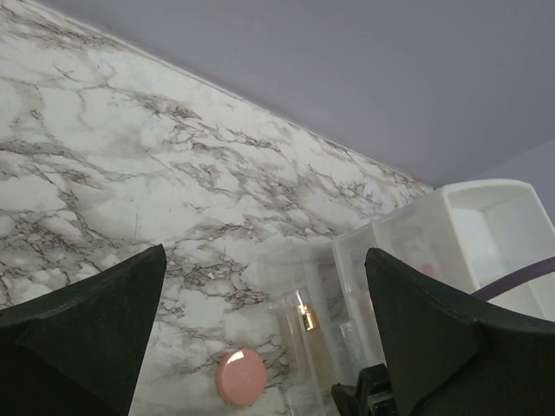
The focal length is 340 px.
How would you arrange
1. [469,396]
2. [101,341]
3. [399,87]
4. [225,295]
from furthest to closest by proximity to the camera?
[399,87] > [225,295] > [101,341] > [469,396]

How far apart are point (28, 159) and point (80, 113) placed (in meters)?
0.08

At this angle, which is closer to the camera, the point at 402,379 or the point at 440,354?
the point at 440,354

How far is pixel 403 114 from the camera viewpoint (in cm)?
64.6

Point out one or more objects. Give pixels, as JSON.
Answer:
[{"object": "clear holder", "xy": [299, 337]}]

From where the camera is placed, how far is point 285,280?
1.543 ft

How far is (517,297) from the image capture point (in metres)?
0.33

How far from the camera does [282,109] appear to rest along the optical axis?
610mm

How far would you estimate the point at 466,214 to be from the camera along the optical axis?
0.41m

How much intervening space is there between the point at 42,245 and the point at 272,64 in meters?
0.40

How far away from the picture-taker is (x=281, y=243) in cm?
49.2

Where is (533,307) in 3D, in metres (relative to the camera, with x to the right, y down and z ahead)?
(0.245, 0.092, 0.325)

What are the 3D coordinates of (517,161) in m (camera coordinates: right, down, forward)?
(0.552, -0.118, 0.782)

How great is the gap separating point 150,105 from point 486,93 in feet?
1.88

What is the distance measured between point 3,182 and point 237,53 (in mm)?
345

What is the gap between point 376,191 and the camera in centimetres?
71.1

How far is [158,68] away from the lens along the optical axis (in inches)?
19.19

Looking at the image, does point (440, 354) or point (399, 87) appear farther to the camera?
point (399, 87)
